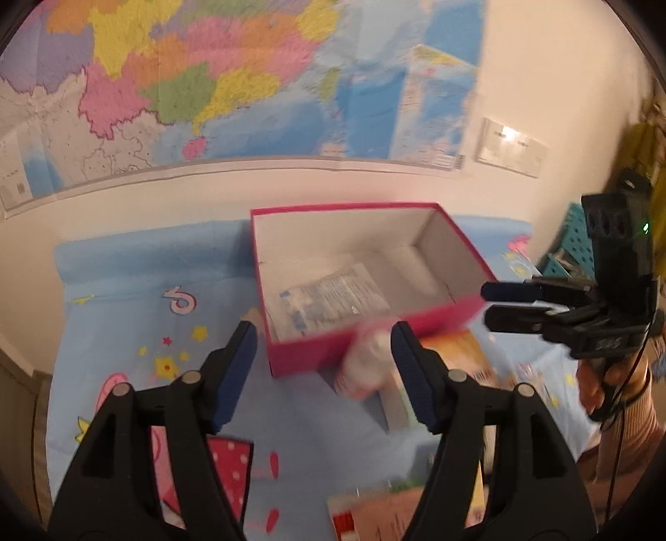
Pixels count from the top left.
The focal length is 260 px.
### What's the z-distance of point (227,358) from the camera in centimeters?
~7.9 cm.

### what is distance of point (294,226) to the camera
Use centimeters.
~32.9 cm.

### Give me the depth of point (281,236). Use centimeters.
~33.6 cm.

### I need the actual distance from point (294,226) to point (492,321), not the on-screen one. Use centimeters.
~25.7 cm.

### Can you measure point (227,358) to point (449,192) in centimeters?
~45.8 cm.

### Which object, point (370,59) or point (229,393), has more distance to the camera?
Point (370,59).

